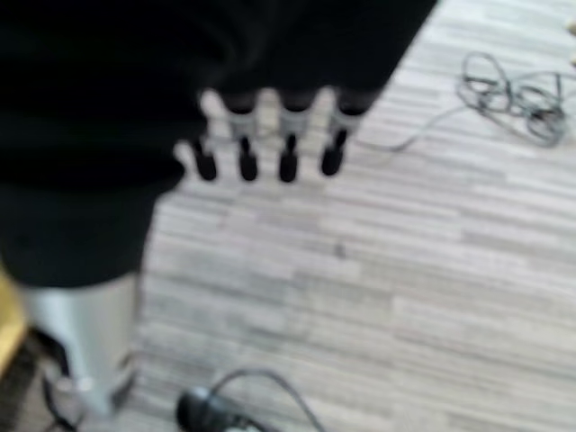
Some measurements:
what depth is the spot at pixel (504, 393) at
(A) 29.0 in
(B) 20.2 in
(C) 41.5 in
B
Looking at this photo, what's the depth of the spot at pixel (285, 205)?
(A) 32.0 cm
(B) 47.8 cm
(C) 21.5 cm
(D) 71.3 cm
D
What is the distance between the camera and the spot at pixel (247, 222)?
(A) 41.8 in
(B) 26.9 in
B
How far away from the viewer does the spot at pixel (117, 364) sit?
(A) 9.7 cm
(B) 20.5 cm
A
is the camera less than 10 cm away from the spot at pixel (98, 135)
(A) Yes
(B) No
A
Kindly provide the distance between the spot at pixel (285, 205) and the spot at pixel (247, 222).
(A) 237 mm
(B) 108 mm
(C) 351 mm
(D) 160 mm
B
